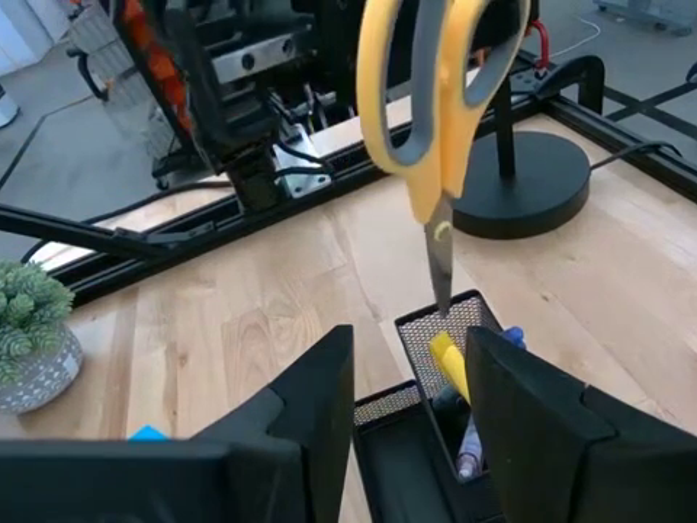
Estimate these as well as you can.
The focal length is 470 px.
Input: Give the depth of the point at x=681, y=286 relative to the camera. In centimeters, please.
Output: 34.9 centimeters
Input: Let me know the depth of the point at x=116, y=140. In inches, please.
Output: 134.6 inches
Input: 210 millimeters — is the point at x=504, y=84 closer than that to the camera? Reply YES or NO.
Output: NO
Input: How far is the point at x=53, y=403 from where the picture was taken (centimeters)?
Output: 45.3 centimeters
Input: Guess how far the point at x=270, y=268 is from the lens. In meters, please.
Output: 0.509 meters
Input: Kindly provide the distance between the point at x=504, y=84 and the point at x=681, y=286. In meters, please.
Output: 0.218 meters
